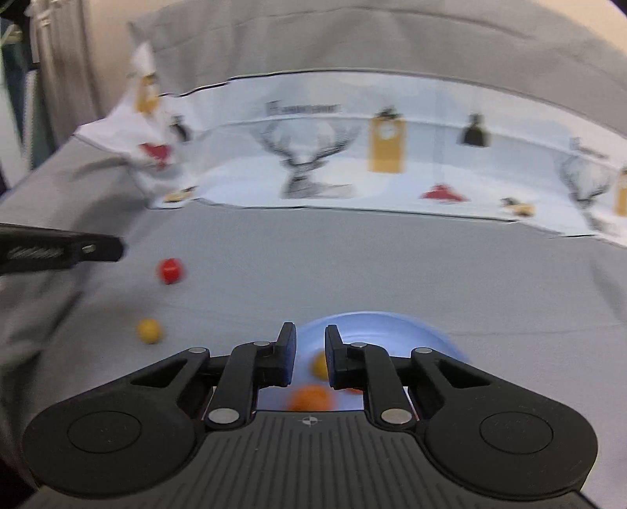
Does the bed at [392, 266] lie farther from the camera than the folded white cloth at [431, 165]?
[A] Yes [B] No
[B]
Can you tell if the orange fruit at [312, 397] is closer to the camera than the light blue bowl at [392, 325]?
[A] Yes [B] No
[A]
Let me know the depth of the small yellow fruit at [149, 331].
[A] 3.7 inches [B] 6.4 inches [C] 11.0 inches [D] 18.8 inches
[C]
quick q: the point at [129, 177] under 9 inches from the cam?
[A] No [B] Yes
[A]
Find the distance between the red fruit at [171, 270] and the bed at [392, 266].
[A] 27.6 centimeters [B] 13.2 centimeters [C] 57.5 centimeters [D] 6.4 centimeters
[A]
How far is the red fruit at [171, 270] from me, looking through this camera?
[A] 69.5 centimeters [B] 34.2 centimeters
[B]
